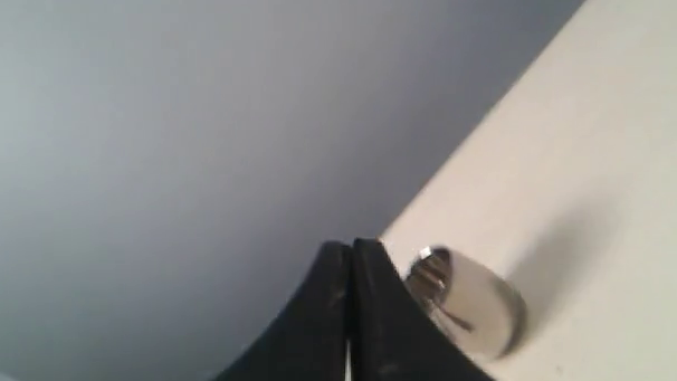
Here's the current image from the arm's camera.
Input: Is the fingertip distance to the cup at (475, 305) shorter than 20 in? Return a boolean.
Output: True
